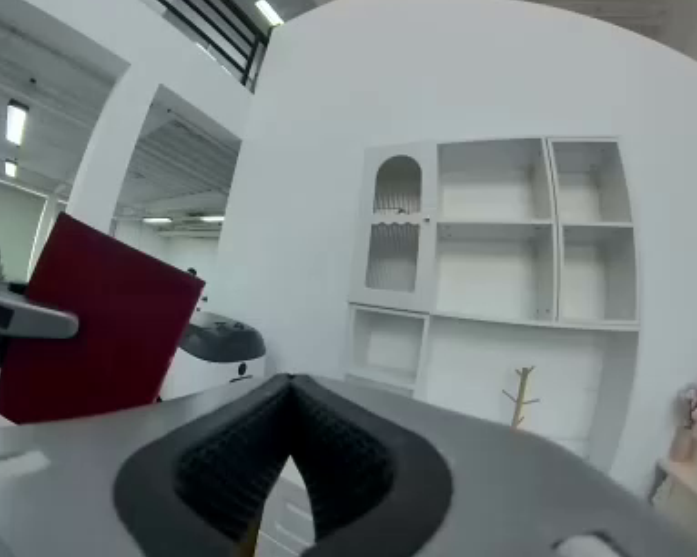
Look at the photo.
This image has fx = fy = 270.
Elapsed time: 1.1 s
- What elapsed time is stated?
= The stated elapsed time is 1.1 s.
- Please identify which of pixel (139, 293) and pixel (246, 88) is nearest the camera.
= pixel (139, 293)
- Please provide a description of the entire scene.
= The view looks upward into a white, high-walled interior, with a white cabinet and open, empty shelves on the right. On the left, a flat dark red object stands in front of a white machine with a dark top, and openings in the wall reveal a further area with ceiling lights. Grey and black parts of a gripper occupy the lower foreground.
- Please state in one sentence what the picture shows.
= The picture shows a bright indoor space with a white shelving unit against a tall white wall, a flat red object at the left, and dark gripper parts in the foreground.
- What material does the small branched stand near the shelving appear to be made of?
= Apparently wood.
- Measure how far the point @ (91, 315) and pixel (121, 19) are from each other. I need it in cm. Leave out the unit.
= 183.2
- Tell me which of the point @ (91, 315) and pixel (337, 308) is more distant from the lens.
= pixel (337, 308)
